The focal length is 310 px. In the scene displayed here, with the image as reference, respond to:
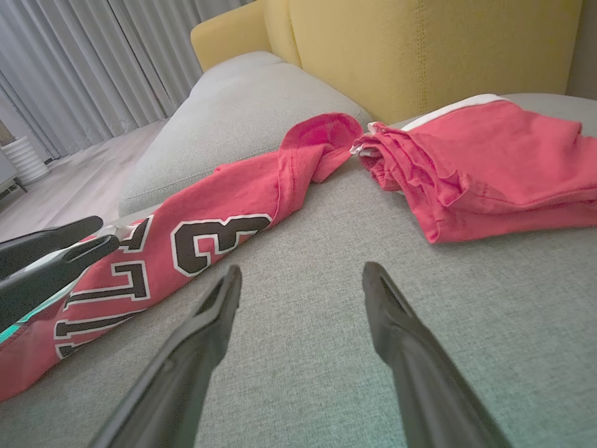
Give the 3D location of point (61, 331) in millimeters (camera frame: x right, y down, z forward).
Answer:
(-147, 67, 182)

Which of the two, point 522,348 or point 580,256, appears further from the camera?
point 580,256

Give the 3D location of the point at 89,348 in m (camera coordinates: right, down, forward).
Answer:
(-0.141, 0.084, 0.198)

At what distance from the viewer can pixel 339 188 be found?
281 mm

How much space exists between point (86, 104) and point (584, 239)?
4.020m

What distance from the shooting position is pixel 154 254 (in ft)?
0.684

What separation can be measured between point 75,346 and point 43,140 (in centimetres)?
413.1

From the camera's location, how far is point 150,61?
3137mm

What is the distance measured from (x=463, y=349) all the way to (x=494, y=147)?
0.497ft

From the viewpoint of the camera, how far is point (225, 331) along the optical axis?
85 millimetres

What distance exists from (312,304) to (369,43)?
60.6 centimetres

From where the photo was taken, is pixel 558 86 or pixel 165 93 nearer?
pixel 558 86

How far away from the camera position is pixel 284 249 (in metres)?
0.227

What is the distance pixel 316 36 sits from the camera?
101.6 cm

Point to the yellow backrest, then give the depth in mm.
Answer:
(428,50), 495 mm

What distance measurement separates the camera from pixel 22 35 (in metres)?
2.824

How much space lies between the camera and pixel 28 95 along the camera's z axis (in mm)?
3050

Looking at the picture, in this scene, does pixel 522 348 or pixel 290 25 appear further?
pixel 290 25
